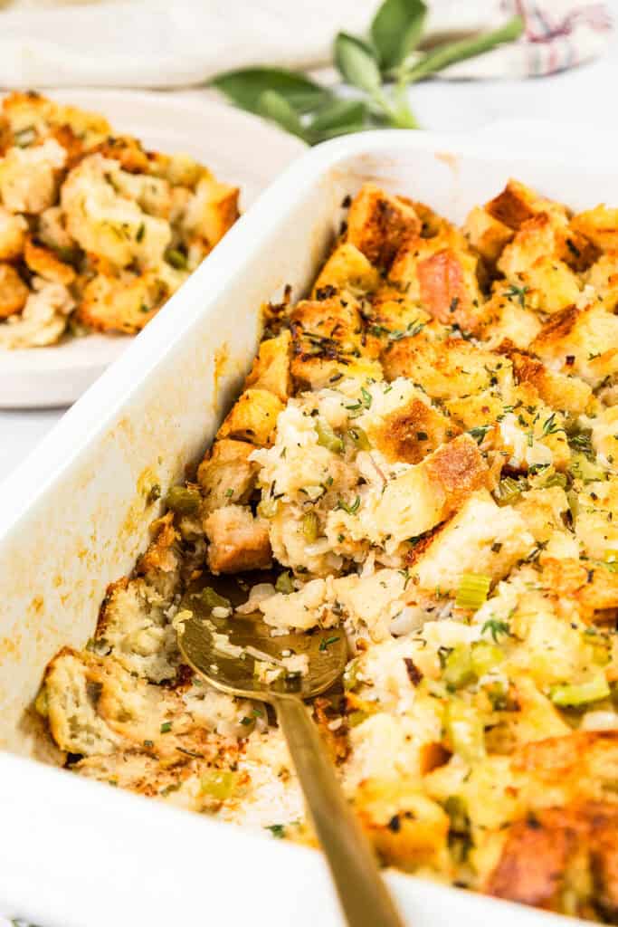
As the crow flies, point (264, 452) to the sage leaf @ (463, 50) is 15 in.
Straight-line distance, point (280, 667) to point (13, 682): 3 in.
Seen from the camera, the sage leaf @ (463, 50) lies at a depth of 31 in.
